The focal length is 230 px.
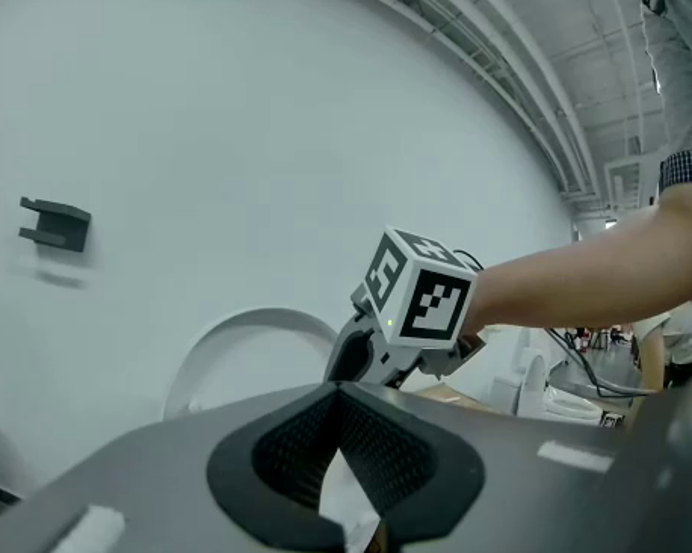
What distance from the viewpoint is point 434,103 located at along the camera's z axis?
932 millimetres

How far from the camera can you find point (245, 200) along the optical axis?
0.55 metres

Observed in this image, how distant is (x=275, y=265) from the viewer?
0.59 metres

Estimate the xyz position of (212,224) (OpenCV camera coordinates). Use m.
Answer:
(-0.332, -0.130, 0.512)

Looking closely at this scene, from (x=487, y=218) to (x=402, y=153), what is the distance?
63.2cm

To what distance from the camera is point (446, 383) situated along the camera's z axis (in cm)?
93.3

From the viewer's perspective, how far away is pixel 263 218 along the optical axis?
0.57m

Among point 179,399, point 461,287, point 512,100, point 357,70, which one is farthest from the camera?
point 512,100

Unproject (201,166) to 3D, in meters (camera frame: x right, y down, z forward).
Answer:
(-0.366, -0.280, 0.491)

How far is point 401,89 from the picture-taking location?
0.83 m

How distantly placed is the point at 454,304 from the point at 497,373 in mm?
1428

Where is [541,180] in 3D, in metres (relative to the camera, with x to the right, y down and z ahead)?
(1.802, -0.883, 1.649)

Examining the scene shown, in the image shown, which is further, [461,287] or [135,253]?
[135,253]

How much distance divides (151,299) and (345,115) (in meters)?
0.80

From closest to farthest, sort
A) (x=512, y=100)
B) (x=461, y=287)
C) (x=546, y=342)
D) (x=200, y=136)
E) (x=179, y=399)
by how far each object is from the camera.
(x=461, y=287), (x=179, y=399), (x=200, y=136), (x=512, y=100), (x=546, y=342)

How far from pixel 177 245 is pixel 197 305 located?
155 millimetres

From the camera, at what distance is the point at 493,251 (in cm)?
112.4

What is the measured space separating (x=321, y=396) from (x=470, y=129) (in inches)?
59.22

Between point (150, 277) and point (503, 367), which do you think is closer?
point (150, 277)

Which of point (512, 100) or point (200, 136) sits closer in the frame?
point (200, 136)

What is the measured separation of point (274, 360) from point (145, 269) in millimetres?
390

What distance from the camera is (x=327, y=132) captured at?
2.170ft

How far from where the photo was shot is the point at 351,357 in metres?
0.26
